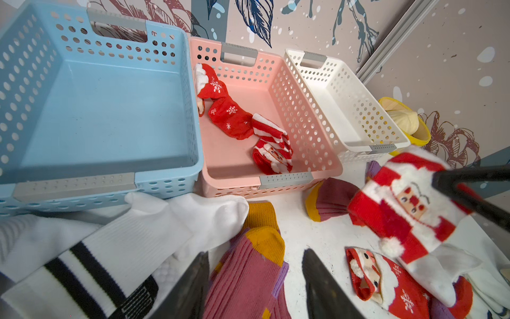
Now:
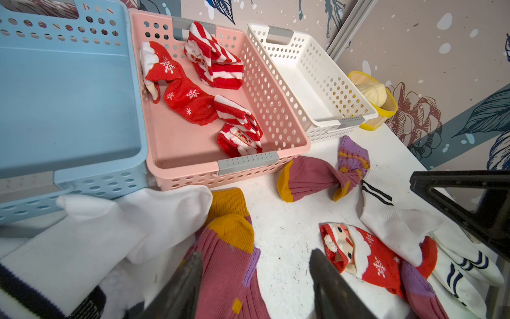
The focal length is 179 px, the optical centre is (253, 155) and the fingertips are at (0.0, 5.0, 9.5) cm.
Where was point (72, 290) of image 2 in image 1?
[132, 275]
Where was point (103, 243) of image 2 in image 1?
[158, 238]
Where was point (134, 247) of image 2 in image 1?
[181, 245]
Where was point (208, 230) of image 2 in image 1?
[245, 238]
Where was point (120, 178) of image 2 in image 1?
[175, 183]
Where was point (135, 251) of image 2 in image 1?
[181, 248]
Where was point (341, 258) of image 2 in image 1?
[368, 285]
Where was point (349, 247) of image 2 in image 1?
[376, 275]
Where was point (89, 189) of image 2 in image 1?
[150, 189]
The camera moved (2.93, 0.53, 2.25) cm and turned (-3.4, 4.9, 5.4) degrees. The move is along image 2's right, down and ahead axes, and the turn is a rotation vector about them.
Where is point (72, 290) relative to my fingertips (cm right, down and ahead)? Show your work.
Same point in image 1: (132, 275)
Lens distortion: small
Without the rotation = (132, 275) rotated by (3.4, -4.9, -5.4) degrees = (126, 278)
Shift in x = 126 − 72 = 54 px
Pixels from centre = 126 − 253 = -127 px
Depth = (focal length × move right − pixels from centre × move ahead) / shift = (179 × 2.93 − (-127) × 2.25) / 54 = (524.47 − (-285.75)) / 54 = 810.22 / 54 = 15.0 cm
Right of the camera ≈ -15.2 cm
Down from the camera ≈ 10.6 cm
From the fingertips = (right, down, depth) − fingertips = (-15.2, 10.6, 15.0) − (0.0, 5.0, 9.5) = (-15.2, 5.6, 5.5) cm
Between the fingers? no
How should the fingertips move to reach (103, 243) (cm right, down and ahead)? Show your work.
Same point in image 1: (158, 238)
Lens distortion: small
Without the rotation = (158, 238) rotated by (3.4, -4.9, -5.4) degrees = (149, 238)
Shift in x = 149 − 103 = 46 px
Pixels from centre = 149 − 253 = -104 px
Depth = (focal length × move right − pixels from centre × move ahead) / shift = (179 × 2.93 − (-104) × 2.25) / 46 = (524.47 − (-234)) / 46 = 758.47 / 46 = 16.5 cm
Right of the camera ≈ -13.9 cm
Down from the camera ≈ 7.6 cm
From the fingertips = (right, down, depth) − fingertips = (-13.9, 7.6, 16.5) − (0.0, 5.0, 9.5) = (-13.9, 2.6, 7.0) cm
Between the fingers? no
